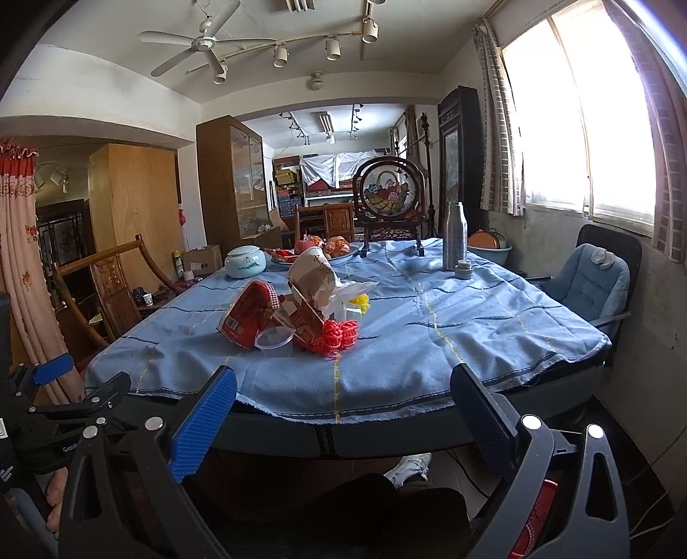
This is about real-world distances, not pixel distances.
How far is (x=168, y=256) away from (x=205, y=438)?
289.5 cm

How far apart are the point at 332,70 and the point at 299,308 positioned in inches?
110.86

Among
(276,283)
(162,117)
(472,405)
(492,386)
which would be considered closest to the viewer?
(472,405)

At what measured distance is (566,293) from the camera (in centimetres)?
93.3

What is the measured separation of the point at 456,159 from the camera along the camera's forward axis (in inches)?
74.79

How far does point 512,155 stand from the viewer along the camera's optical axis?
1.234 m

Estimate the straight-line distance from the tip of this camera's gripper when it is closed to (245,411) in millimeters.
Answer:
216

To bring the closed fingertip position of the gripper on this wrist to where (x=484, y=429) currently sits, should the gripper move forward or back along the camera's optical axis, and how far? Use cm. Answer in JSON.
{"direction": "back", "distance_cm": 5.3}

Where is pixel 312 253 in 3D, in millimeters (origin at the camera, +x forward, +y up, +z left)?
(434, 65, 55)

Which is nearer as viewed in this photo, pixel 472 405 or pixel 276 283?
pixel 472 405

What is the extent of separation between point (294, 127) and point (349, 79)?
1.919m

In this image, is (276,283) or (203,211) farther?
(203,211)

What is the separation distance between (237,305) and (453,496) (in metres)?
0.524

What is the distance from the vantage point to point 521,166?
1253 mm

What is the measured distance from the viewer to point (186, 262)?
7.980 ft

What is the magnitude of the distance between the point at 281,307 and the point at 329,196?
17.456 feet

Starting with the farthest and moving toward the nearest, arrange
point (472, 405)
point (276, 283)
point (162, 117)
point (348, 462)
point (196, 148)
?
point (196, 148) > point (162, 117) > point (348, 462) > point (276, 283) > point (472, 405)

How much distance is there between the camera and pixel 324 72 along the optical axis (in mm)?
2039

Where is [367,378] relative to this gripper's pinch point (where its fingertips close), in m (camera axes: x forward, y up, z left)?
(0.166, -0.063, -0.024)

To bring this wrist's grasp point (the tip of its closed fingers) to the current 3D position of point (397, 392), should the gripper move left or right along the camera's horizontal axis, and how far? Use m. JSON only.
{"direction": "right", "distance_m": 0.056}

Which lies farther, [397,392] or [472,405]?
[397,392]

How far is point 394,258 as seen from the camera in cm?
87.7

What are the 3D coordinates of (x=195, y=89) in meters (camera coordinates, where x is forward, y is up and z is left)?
(1.773, 2.078, 1.542)

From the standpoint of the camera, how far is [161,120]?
5.066 feet

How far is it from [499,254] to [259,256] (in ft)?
4.701

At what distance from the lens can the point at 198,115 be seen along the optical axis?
214.7 centimetres

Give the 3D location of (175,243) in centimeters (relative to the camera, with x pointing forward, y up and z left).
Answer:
(243.5, 53.8, 186.4)
